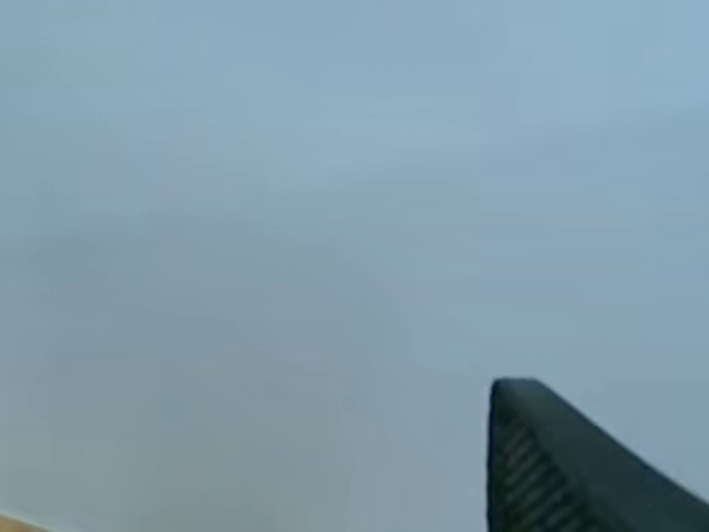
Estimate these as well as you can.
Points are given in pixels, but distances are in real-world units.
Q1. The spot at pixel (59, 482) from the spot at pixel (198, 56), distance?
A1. Approximately 11.5 in.

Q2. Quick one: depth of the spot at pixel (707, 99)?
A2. Depth: 10.7 in.

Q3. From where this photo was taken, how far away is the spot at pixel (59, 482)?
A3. I'd estimate 19.8 in.

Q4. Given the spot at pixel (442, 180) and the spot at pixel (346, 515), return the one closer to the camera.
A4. The spot at pixel (442, 180), I think.

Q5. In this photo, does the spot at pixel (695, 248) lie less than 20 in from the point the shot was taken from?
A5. yes

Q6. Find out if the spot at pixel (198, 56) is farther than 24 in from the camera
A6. no

